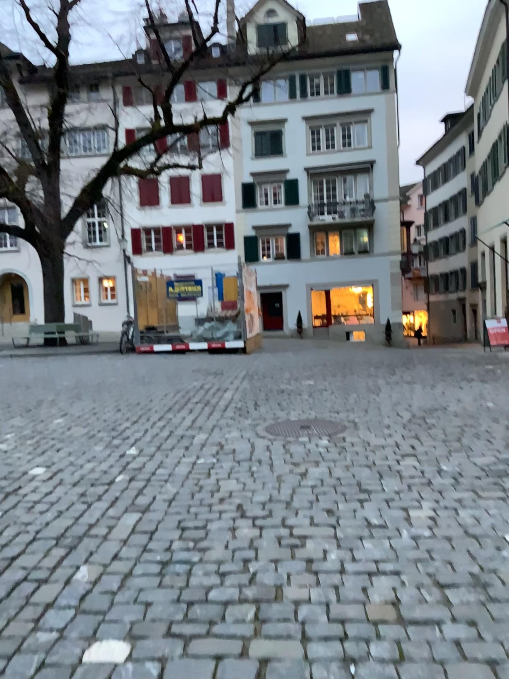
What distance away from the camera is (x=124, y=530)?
10.5ft

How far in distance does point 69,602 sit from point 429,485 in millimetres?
2346

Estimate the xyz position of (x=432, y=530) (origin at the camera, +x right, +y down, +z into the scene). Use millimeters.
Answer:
(967, 1073, 3068)

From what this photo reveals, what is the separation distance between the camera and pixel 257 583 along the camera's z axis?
2.58 metres

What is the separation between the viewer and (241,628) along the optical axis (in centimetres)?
221

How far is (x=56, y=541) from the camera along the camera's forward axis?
3098 millimetres

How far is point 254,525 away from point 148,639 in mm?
1150

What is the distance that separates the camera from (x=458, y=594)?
7.99 feet

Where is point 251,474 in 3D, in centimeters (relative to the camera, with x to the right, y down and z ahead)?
(-1, 104, 414)

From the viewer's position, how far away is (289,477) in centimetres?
404

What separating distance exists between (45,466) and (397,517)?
272cm

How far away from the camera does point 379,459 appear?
4367 millimetres

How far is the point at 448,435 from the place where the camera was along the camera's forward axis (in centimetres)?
490

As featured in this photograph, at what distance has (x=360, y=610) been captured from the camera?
2.33 m

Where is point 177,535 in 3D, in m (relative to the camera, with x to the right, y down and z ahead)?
(-0.42, 1.12, 3.12)
